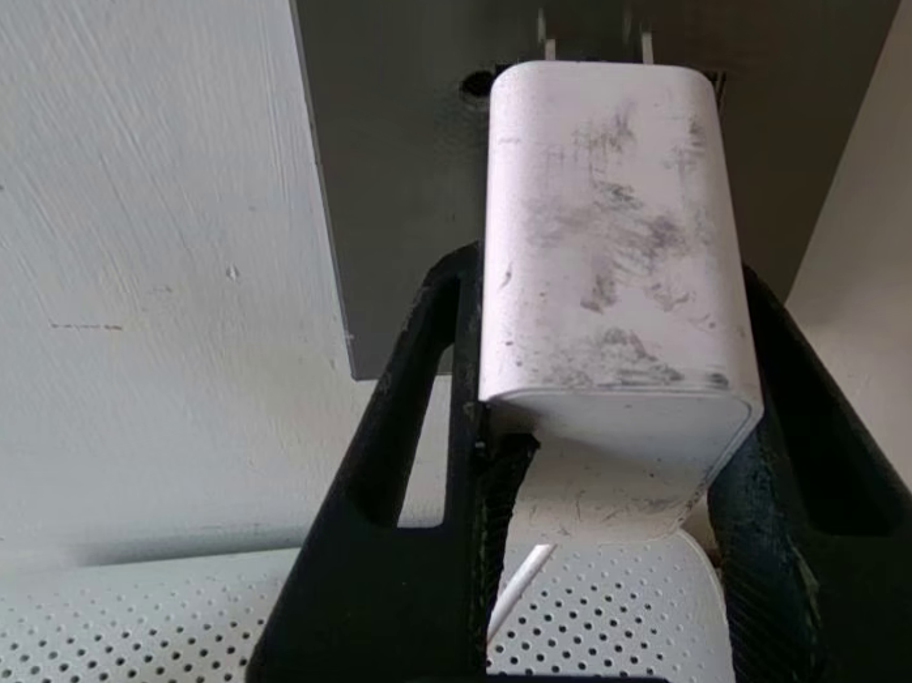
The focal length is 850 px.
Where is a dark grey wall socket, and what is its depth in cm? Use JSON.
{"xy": [413, 92], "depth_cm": 12.8}
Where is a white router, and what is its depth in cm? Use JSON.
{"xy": [73, 666], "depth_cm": 20.3}
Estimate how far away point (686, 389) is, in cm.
9.1
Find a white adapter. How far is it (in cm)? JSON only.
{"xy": [612, 234], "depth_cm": 10.1}
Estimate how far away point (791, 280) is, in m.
0.169
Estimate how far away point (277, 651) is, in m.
0.070
